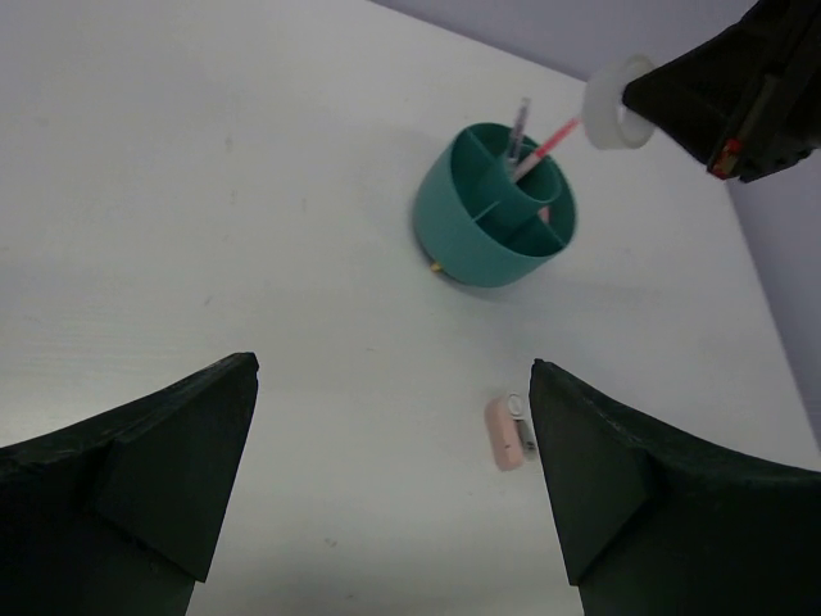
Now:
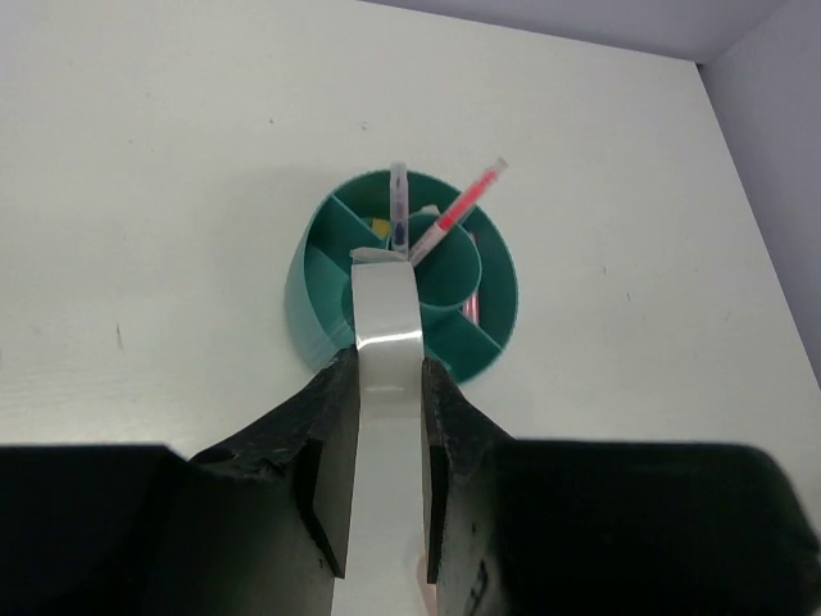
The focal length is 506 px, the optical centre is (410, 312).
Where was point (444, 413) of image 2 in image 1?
on the gripper
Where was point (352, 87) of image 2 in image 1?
[461, 88]
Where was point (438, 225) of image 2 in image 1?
[534, 154]
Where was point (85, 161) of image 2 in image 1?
[294, 93]
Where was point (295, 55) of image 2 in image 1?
[426, 60]
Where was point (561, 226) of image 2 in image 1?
[599, 211]
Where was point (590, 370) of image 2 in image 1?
[615, 313]
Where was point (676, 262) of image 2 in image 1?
[684, 258]
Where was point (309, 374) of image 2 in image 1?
[422, 258]
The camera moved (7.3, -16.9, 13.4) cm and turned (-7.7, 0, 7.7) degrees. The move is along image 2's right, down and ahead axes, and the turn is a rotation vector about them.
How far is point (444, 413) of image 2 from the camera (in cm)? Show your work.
Same point in image 1: it moves with the camera, so can't triangulate
Depth by eye ≈ 9.7 cm
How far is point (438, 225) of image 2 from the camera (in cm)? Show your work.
Same point in image 1: (534, 154)
Lens distortion: small
Corrected for the turn = (534, 154) rotated by (7.7, 0, -7.7) degrees = (513, 59)
Shift in y = 59 − 225 = -166 px
Pixels from centre = 59 − 312 = -253 px
Depth = (focal length × move down − pixels from centre × move ahead) ÷ shift = (506 × (-16.9) − (-253) × 13.4) ÷ (-166) = (-8551.4 − (-3390.2)) ÷ (-166) = -5161.2 ÷ (-166) = 31.1 cm
